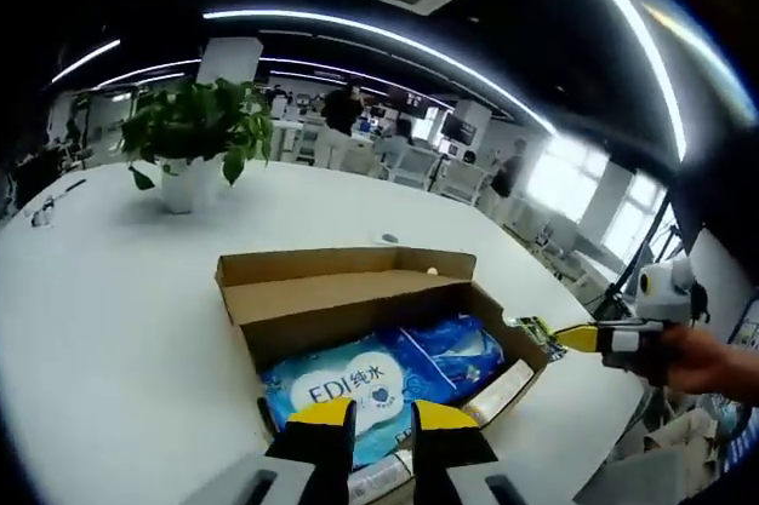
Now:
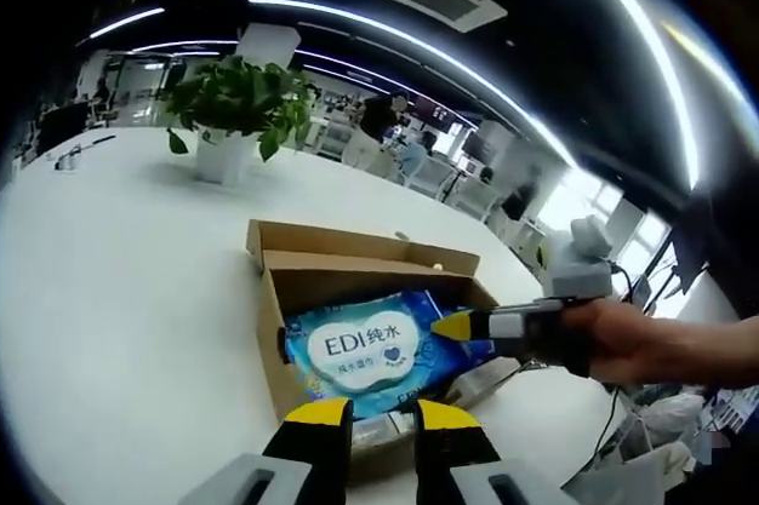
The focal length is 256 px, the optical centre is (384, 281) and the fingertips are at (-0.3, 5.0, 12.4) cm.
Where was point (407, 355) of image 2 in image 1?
[396, 394]
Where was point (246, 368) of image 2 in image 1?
[228, 424]
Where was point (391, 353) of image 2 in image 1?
[378, 394]
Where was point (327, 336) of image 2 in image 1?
[310, 385]
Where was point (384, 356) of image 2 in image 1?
[372, 398]
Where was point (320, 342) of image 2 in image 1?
[304, 392]
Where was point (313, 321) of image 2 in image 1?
[293, 372]
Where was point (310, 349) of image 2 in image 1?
[294, 401]
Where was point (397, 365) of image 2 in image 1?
[387, 405]
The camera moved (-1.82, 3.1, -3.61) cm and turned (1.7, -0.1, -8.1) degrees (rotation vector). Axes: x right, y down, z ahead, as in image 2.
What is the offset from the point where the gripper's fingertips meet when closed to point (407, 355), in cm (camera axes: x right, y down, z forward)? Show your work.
In image 1: (396, 394)
Lens distortion: too large to triangulate
Depth by eye ≈ 24.4 cm
Right of the camera ≈ 2.4 cm
Down from the camera ≈ 7.2 cm
From the fingertips = (right, down, depth) - fingertips = (2.4, 7.2, 24.4) - (-0.3, 5.0, 12.4) = (2.7, 2.2, 12.0) cm
Would closing now pinch that exact spot? no
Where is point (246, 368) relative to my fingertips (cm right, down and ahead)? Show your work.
In image 1: (228, 424)
Lens distortion: too large to triangulate
Depth by eye ≈ 20.8 cm
Right of the camera ≈ -13.0 cm
Down from the camera ≈ 8.3 cm
From the fingertips = (right, down, depth) - fingertips = (-13.0, 8.3, 20.8) - (-0.3, 5.0, 12.4) = (-12.7, 3.3, 8.4) cm
Would closing now pinch that exact spot? no
